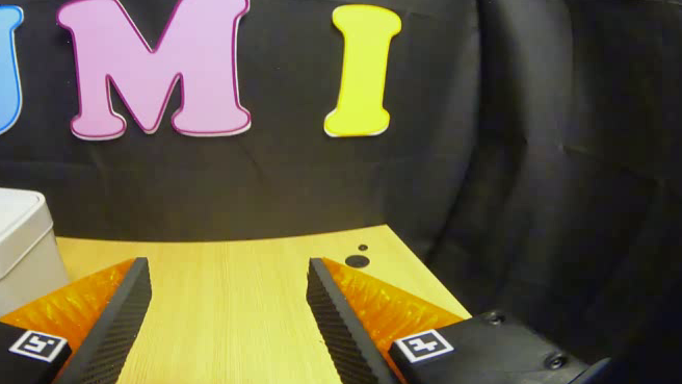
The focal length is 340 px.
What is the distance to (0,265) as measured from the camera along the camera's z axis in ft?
0.69

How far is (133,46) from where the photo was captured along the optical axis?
43.8 centimetres

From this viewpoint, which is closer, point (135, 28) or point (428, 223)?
point (135, 28)

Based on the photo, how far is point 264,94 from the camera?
59.4 cm

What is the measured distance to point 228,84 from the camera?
55.3cm

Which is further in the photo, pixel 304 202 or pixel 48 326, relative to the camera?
pixel 304 202

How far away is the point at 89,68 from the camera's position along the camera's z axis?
1.383ft

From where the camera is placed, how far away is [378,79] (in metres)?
0.69

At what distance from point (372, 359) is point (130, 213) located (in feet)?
2.32

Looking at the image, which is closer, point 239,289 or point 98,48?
point 98,48

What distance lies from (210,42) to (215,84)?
0.09 meters

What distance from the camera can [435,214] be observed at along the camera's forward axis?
3.334 feet

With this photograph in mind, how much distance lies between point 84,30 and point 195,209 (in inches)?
19.22

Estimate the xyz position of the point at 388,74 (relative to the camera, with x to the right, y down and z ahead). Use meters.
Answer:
(0.119, -0.283, 0.694)

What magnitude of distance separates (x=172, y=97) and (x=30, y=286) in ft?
1.47

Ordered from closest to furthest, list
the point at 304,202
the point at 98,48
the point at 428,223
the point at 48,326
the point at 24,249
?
1. the point at 48,326
2. the point at 24,249
3. the point at 98,48
4. the point at 304,202
5. the point at 428,223

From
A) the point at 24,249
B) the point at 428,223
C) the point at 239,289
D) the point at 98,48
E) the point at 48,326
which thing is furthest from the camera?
the point at 428,223

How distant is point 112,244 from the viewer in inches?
25.27

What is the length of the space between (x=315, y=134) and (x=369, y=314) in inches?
24.02

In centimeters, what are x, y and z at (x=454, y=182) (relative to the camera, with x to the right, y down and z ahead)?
(35.5, -1.6, 97.7)

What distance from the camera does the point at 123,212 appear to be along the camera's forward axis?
613 millimetres

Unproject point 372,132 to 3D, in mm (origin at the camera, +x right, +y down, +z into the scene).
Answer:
(76, -148, 749)

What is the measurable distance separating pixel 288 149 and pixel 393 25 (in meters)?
0.39
